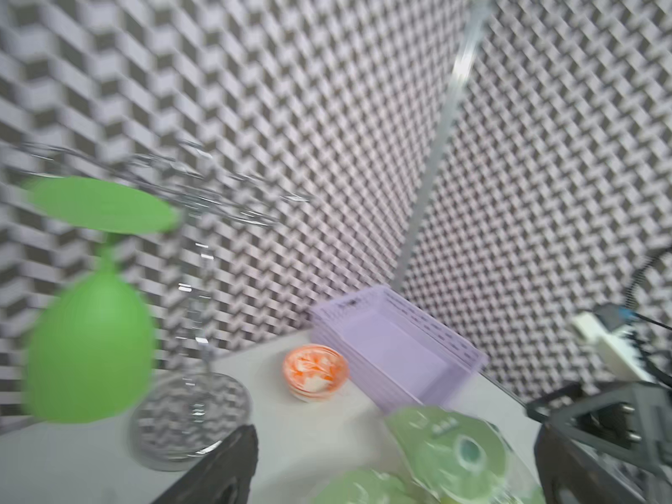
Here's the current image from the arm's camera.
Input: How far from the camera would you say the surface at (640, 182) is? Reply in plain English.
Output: Looks like 44.5 cm.
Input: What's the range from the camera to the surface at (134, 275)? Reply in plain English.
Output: 44.1 cm from the camera.
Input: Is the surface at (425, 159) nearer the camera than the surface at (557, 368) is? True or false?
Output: false
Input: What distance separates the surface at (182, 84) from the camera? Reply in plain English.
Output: That's 38.6 cm.
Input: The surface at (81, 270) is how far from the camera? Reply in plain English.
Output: 39.4 cm.
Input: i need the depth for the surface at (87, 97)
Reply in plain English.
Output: The camera is 34.3 cm from the surface at (87, 97).
